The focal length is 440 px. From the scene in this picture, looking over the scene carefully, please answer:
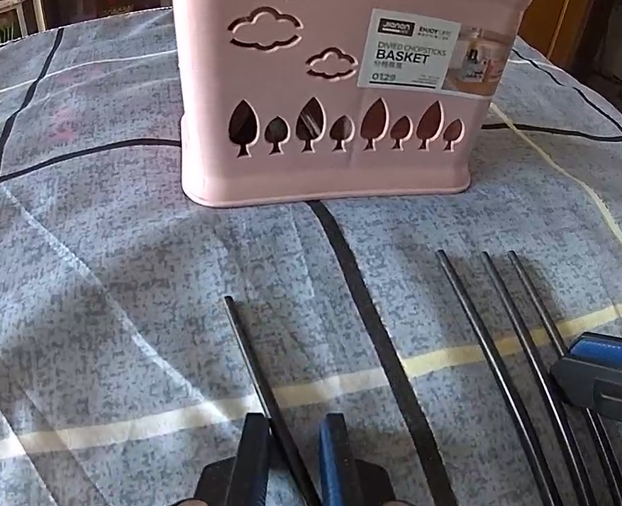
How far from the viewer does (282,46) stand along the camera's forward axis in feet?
0.488

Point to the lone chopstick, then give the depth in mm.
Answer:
[262,389], 129 mm

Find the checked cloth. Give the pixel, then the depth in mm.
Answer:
[50,324], 134 mm

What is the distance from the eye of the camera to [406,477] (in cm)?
11.5

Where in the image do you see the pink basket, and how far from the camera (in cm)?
(341, 97), 17.1 cm

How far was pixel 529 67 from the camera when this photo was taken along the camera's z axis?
1.308 ft

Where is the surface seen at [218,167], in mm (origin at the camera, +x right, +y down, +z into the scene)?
(-39, -38, 184)

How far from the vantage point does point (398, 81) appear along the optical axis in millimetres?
170

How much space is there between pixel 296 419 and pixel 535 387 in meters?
0.089

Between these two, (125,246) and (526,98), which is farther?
(526,98)

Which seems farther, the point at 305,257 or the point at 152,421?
the point at 305,257

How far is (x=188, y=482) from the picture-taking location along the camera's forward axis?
4.17 inches

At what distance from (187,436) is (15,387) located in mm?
64

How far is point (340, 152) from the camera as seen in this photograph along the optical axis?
19.2 cm

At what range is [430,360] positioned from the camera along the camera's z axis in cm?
14.3

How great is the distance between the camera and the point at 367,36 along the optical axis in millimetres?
151

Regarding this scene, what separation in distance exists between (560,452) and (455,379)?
0.049m

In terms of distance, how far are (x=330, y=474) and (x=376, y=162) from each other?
0.480ft

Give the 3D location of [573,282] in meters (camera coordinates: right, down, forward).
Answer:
(0.124, 0.010, 0.179)
